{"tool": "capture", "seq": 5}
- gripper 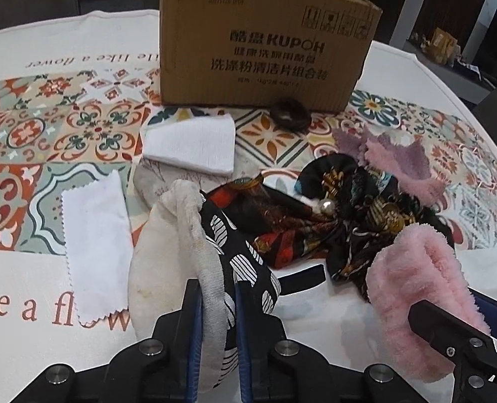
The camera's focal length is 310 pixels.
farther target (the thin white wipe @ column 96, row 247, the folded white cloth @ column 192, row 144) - The folded white cloth
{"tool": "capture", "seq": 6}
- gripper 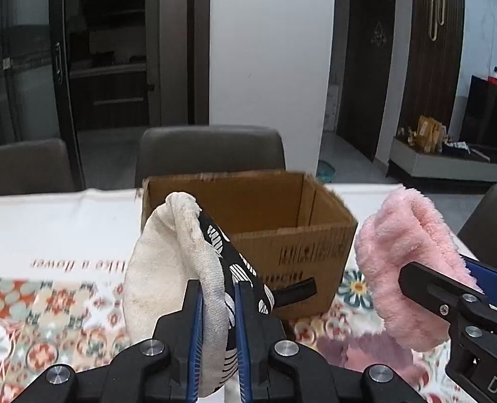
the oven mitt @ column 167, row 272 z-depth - 0.128 m
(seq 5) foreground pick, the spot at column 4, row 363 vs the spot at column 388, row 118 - The spot at column 4, row 363
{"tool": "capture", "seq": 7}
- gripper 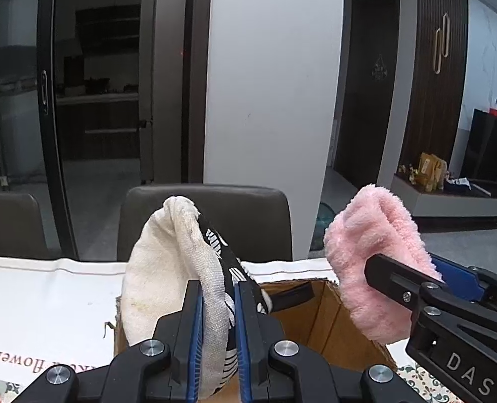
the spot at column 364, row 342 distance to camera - 0.268 m
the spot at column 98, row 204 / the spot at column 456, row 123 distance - 3.260 m
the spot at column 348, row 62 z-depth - 3.238 m
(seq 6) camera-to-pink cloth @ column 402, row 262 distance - 0.146 m
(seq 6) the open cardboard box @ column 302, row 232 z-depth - 0.304 m
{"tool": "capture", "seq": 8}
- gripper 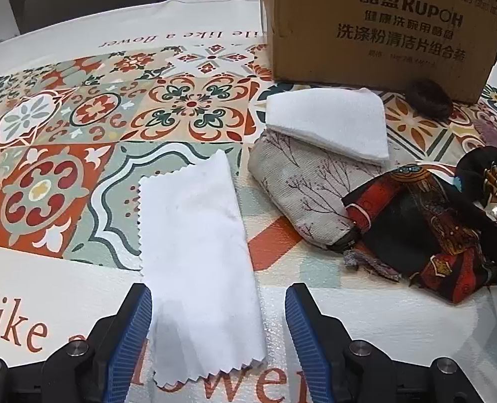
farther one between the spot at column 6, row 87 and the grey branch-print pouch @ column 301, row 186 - The spot at column 6, row 87
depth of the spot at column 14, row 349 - 0.109 m
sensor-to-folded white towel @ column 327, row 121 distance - 0.170 m
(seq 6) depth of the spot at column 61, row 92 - 1.296 m
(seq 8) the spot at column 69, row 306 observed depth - 0.128 m
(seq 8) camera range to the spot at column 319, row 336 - 0.085 m
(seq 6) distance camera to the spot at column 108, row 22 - 2.785 m
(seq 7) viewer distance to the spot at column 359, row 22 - 2.852 m
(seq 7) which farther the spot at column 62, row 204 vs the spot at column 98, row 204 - The spot at column 98, row 204
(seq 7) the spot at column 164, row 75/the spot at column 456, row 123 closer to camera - The spot at column 164, row 75
